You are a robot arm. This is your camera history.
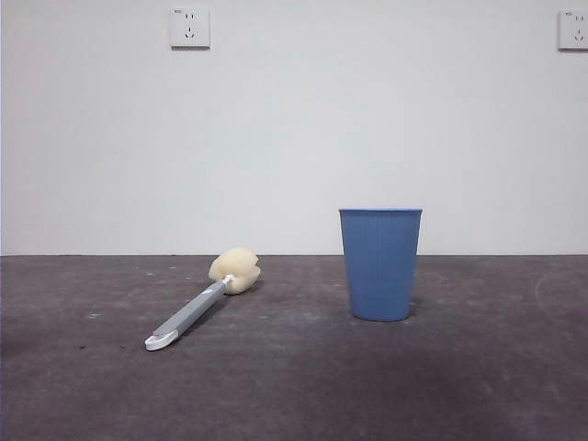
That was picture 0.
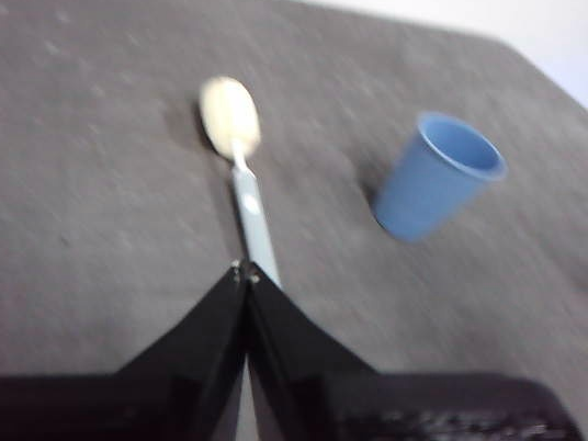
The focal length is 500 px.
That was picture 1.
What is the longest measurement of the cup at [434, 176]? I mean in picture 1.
4.9 in
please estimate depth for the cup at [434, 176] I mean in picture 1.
17.1 in
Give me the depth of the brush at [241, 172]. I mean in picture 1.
17.8 in
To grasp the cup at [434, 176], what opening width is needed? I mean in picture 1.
2.8 in
